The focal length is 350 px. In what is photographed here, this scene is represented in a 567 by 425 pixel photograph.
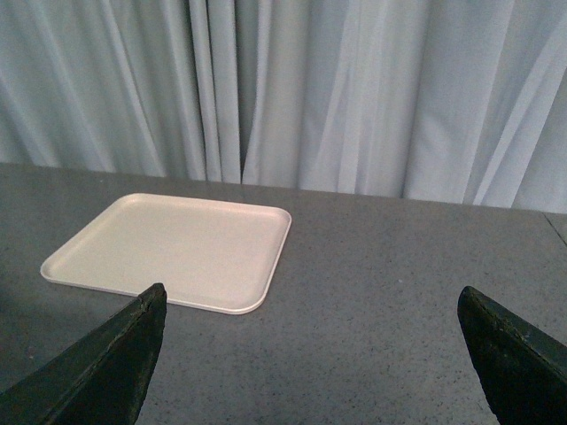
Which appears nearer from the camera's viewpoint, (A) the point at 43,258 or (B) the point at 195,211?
(A) the point at 43,258

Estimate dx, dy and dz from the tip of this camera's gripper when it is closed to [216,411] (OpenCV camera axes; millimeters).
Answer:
(-68, 152, 213)

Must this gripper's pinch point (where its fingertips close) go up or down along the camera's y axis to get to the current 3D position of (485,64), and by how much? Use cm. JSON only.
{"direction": "up", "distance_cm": 22.5}

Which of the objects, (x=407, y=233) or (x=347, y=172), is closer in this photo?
(x=407, y=233)

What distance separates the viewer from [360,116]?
1.839 ft

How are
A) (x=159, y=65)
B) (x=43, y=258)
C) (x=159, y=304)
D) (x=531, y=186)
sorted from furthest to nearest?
1. (x=159, y=65)
2. (x=531, y=186)
3. (x=43, y=258)
4. (x=159, y=304)

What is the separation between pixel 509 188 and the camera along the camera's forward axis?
570 mm

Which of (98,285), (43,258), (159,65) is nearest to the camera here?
(98,285)

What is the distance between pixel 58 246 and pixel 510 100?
685 millimetres

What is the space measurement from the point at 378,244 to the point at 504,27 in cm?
31.9

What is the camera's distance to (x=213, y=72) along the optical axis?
581 mm

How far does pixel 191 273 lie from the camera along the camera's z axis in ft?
1.536

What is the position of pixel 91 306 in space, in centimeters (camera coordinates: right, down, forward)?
(-23.1, 10.8, 42.1)

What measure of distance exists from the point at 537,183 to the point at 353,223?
0.302m

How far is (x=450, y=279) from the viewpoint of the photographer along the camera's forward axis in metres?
0.457

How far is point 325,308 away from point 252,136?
0.348 m

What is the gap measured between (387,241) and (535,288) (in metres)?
0.192

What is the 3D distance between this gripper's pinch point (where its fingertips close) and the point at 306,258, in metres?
0.396

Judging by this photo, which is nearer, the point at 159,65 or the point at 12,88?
the point at 159,65

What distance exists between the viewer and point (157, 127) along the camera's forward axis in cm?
68.0

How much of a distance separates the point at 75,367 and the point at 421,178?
0.607m

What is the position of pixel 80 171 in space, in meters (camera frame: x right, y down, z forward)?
(-0.439, -0.098, 0.755)

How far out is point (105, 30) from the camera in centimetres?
56.9

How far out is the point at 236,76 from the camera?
57.3 centimetres

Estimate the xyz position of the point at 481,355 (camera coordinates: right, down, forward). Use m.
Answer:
(0.050, 0.035, 0.088)

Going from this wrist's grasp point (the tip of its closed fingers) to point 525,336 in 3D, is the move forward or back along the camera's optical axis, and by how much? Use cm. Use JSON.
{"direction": "back", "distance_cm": 2.4}

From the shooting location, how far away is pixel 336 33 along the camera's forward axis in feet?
1.602
